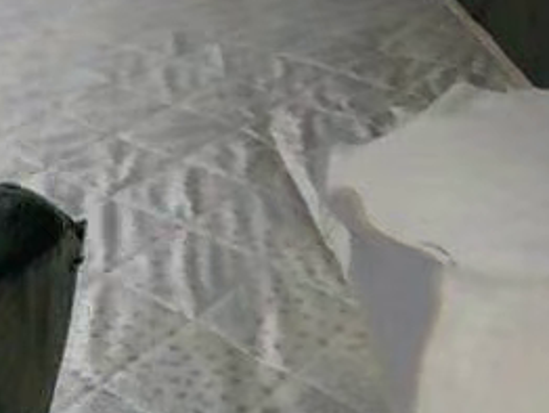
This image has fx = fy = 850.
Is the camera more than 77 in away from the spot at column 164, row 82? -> no
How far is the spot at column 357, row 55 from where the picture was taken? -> Estimated at 110.5 cm.
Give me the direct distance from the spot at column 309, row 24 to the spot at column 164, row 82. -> I'd say 25.3 cm.
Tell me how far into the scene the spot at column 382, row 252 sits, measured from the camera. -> It's about 58.9 cm away.
